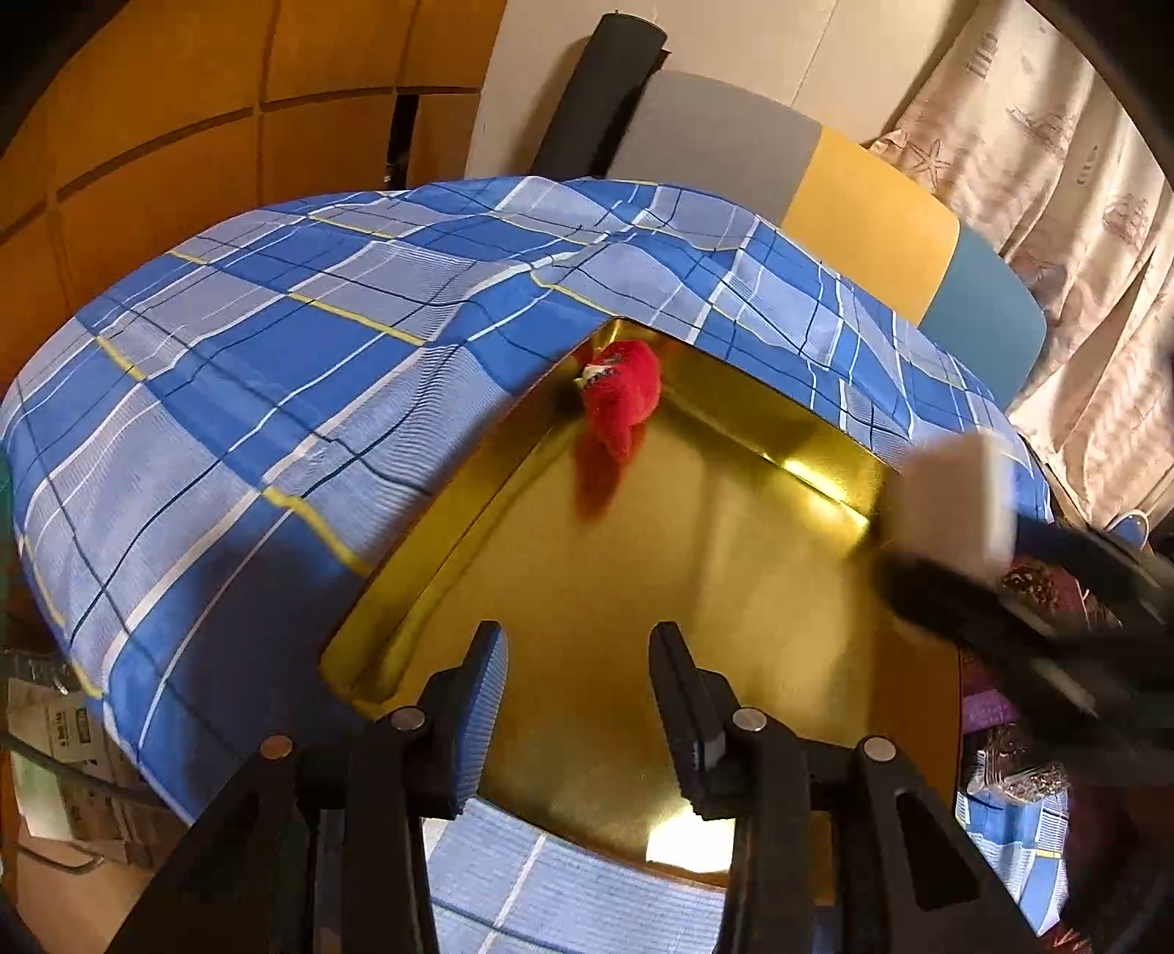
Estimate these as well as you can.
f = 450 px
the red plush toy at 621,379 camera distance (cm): 23.9
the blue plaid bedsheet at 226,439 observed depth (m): 0.206
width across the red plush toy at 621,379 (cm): 4.5
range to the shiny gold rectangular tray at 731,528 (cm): 25.7
